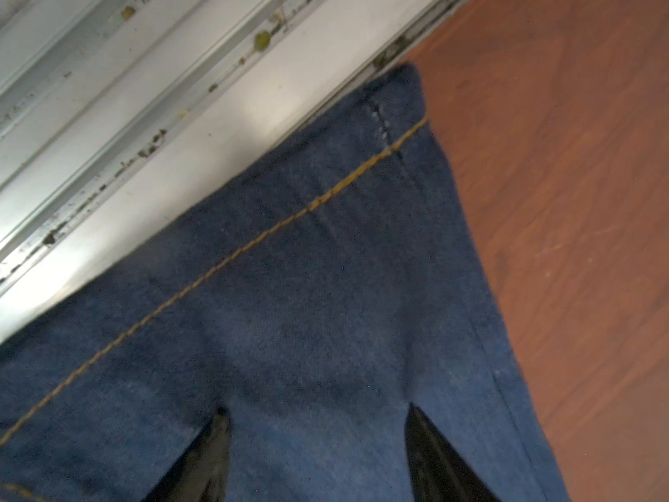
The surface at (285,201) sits 83 mm from the camera.
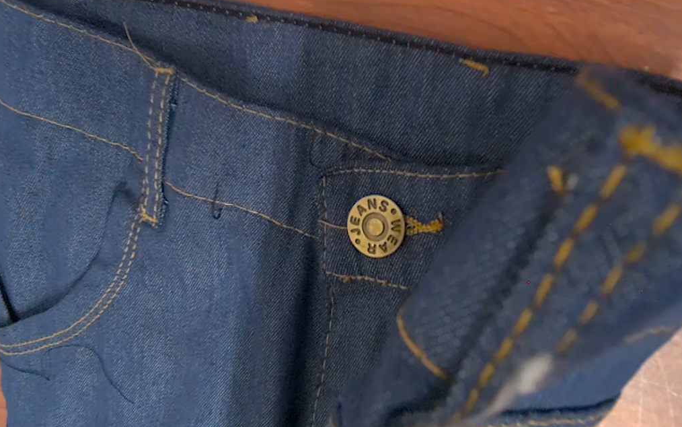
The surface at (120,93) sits 178 mm from the camera.
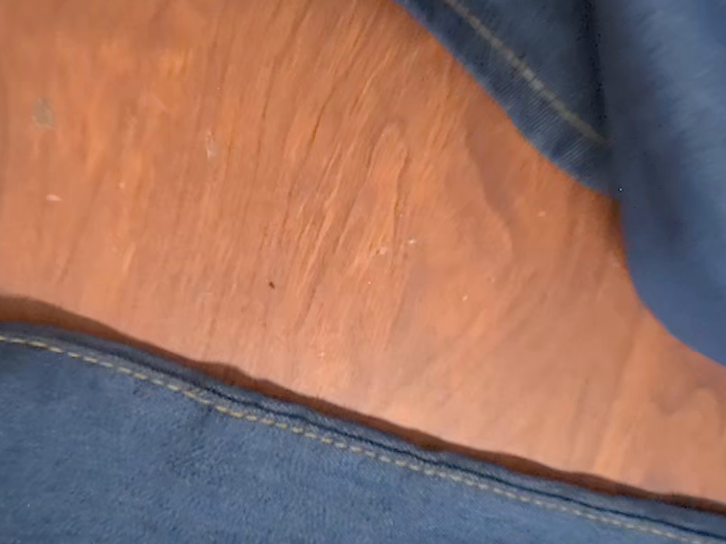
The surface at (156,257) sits 194 mm from the camera.
